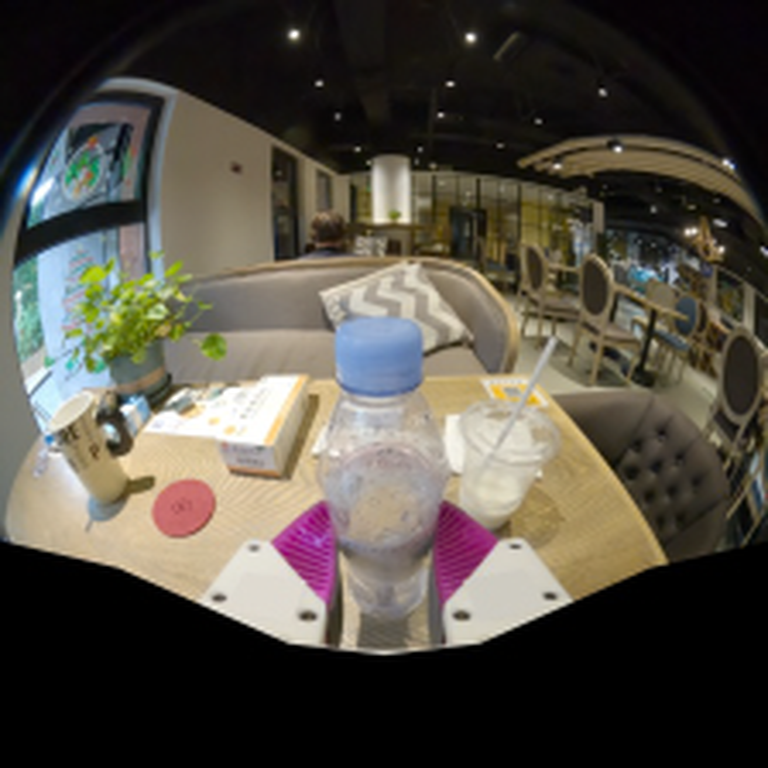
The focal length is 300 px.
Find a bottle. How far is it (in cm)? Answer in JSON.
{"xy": [382, 474], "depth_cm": 8.7}
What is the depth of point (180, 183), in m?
1.28
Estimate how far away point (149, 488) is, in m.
0.27
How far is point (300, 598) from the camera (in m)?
0.07
